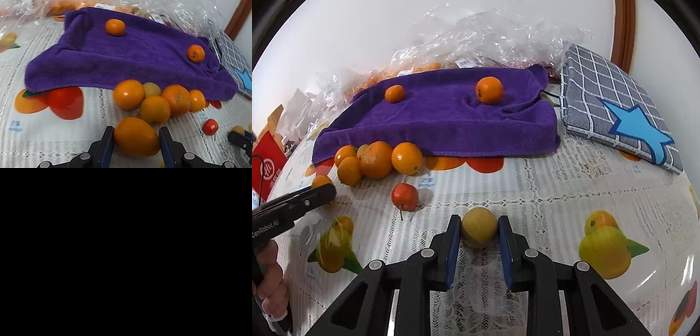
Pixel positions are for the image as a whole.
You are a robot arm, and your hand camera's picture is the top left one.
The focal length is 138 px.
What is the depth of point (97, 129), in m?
0.129
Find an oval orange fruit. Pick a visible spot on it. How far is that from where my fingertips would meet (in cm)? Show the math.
Where the fingertips would meet: at (136, 130), depth ≈ 13.1 cm
Oval orange fruit: at (136, 137), depth ≈ 10.2 cm
Ahead = object depth − fingertip depth = 10.2 − 13.1 = -2.9 cm
Right of the fingertips ≈ 0.0 cm
Down from the fingertips ≈ -0.2 cm
Distance = √(ahead² + right² + down²) = √((-2.9)² + 0.0² + (-0.2)²) = 2.9 cm
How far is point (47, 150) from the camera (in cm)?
9.5
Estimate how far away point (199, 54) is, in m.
0.275
